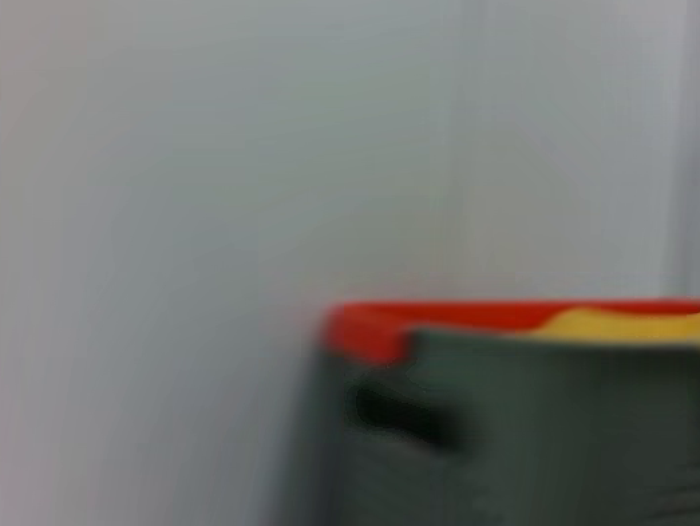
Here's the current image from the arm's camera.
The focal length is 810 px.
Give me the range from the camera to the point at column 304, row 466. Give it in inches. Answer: 21.6 in
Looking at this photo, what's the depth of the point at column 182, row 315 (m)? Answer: 0.479 m
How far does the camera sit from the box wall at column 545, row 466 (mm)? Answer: 385 mm
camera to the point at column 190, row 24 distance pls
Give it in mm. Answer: 461 mm
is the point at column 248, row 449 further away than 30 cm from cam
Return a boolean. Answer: true
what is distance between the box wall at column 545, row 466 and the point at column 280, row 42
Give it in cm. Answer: 28.9 cm
